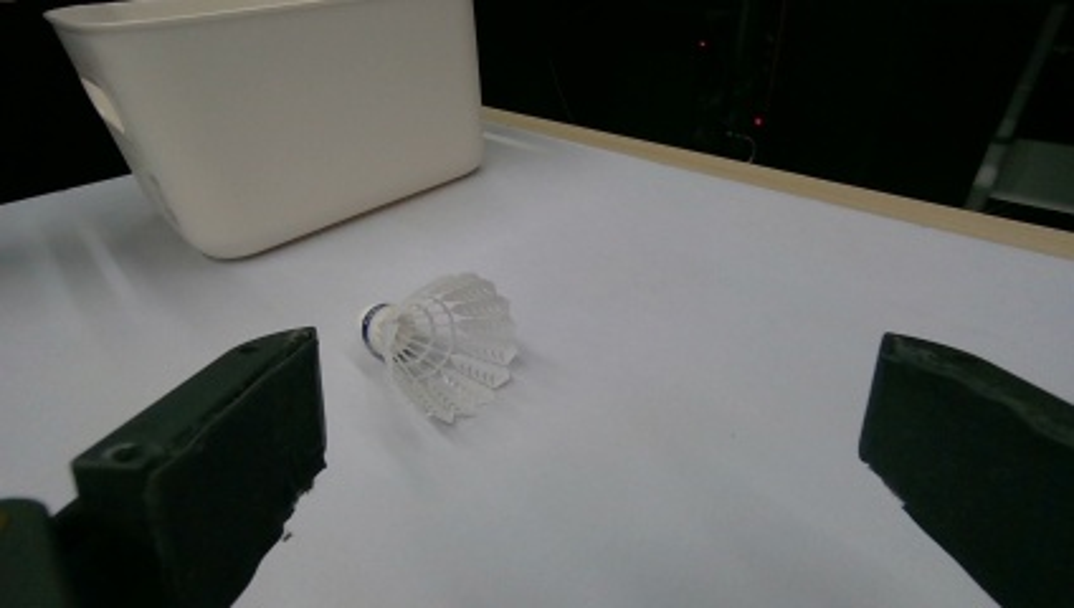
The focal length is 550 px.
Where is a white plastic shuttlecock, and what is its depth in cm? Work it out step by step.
Location: (442, 335)
Edge pixels: (423, 291), (472, 413)
Size in pixels = √((472 - 423)² + (413 - 291)²) = 131 px
Actual size ≈ 6.0 cm
Distance from the camera = focal length · actual size / size in pixels = 550 · 6.0 / 131 = 25.2 cm
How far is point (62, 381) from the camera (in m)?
0.28
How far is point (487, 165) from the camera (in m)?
0.51
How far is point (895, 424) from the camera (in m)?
0.08
